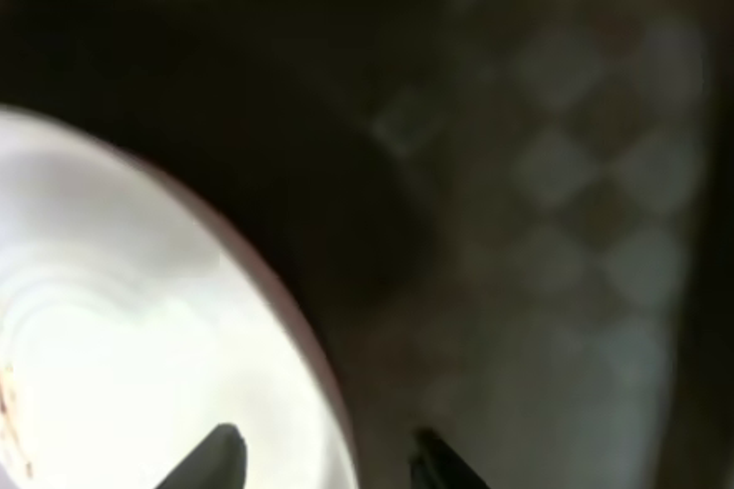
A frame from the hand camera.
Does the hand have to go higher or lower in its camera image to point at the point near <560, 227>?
up
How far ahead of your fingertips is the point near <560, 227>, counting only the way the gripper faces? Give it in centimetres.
2.8
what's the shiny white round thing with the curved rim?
it looks like a white plate or bowl.
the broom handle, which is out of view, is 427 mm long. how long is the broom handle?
the broom handle is 427 mm long.
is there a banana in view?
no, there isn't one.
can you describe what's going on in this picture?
a blurry close-up looks down on part of a round white dish at the left, sitting on a dark surface. there's a faint checkered pattern of lighter diamonds over on the right. two dark gripper tips poke in at the bottom edge.
